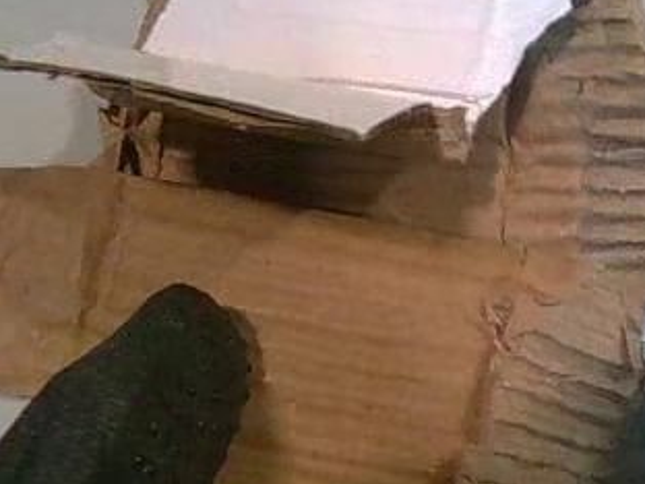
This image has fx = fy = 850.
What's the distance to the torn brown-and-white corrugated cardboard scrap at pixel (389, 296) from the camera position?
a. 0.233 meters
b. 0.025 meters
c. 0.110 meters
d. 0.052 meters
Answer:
c.
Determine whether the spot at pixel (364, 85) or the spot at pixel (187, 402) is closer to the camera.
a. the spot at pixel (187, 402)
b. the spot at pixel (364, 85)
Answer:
a.
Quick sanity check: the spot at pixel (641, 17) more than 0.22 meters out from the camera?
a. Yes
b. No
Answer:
b.
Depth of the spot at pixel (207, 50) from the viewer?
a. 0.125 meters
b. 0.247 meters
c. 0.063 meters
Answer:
a.
